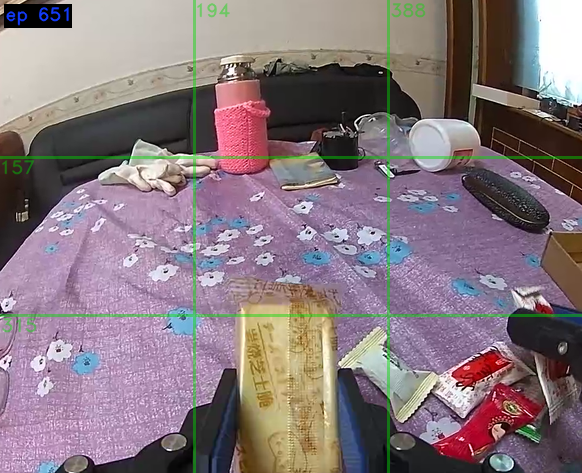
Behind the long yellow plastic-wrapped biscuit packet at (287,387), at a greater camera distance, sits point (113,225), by 11 in.
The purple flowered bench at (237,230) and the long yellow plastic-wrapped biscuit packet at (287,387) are 11 in apart.
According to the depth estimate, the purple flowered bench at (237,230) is 14 in from the camera.
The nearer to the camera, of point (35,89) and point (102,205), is point (102,205).
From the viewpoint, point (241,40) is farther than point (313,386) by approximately 51 in.
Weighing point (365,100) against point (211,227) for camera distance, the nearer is point (211,227).
